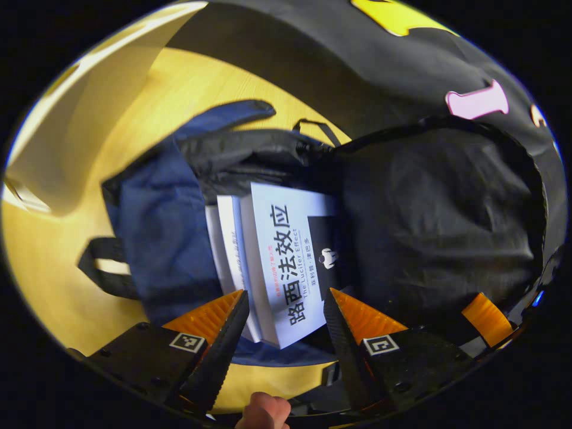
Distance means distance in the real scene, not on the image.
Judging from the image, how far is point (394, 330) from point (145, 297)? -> 186 mm
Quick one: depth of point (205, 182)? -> 175 mm
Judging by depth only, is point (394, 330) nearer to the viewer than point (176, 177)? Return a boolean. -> true
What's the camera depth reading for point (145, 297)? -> 114 mm
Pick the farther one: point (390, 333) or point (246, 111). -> point (246, 111)
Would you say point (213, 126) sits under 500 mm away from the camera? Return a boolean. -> true
